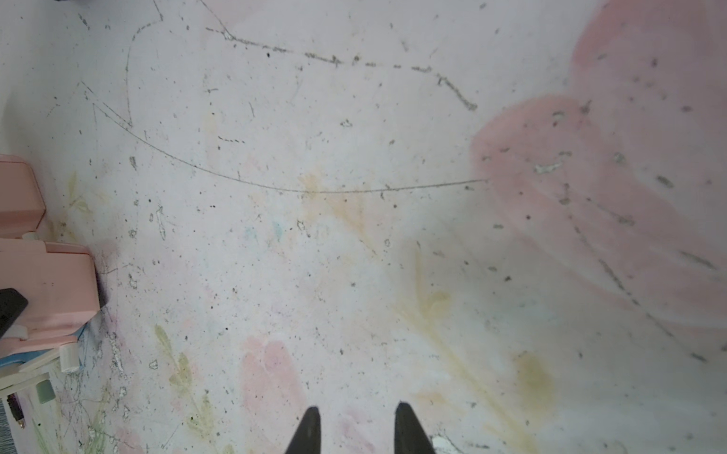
The z-distance from the camera to the held pink sharpener seen at x=52, y=284 is 9.5in.
The z-distance from the camera to point x=674, y=29 is 3.6in.
The z-distance from the camera to point x=120, y=144 is 9.1in.
The z-distance from the camera to point x=306, y=188 is 6.1in.
The z-distance from the camera to point x=137, y=174 is 8.9in.
The z-distance from the camera to point x=521, y=96 is 4.3in.
Measured from the camera, point x=546, y=173 is 4.3in away.
